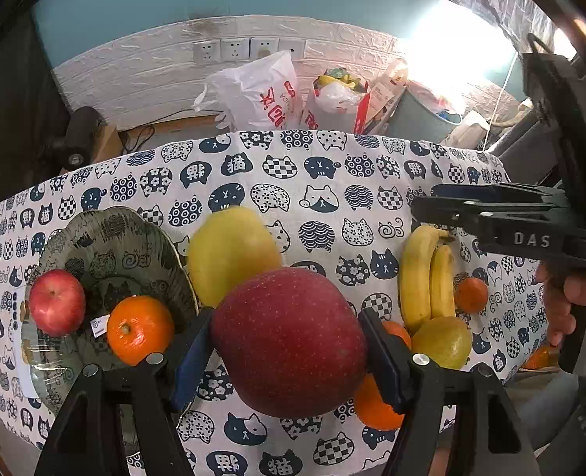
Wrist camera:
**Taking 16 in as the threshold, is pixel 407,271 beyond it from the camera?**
No.

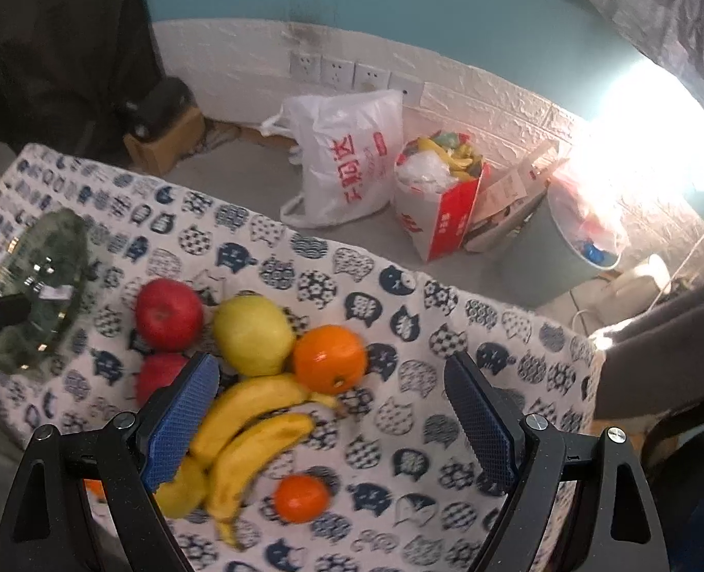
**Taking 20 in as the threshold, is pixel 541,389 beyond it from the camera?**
No.

